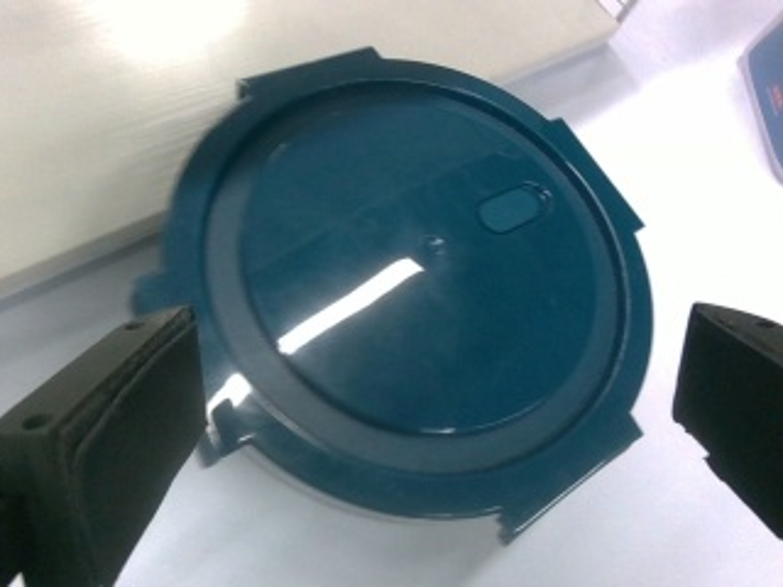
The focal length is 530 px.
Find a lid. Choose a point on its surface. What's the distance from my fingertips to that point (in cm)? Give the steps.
Where the fingertips would meet: pixel (432, 329), depth ≈ 11.4 cm
Lid: pixel (402, 260), depth ≈ 15.2 cm
Forward = object depth - fingertip depth = 15.2 - 11.4 = 3.8 cm
Right of the fingertips ≈ -0.5 cm
Down from the fingertips ≈ -1.7 cm
Distance = √(forward² + right² + down²) = √(3.8² + (-0.5)² + (-1.7)²) = 4.2 cm
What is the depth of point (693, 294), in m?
0.267
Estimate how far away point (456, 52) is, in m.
0.271
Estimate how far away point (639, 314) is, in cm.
16.7
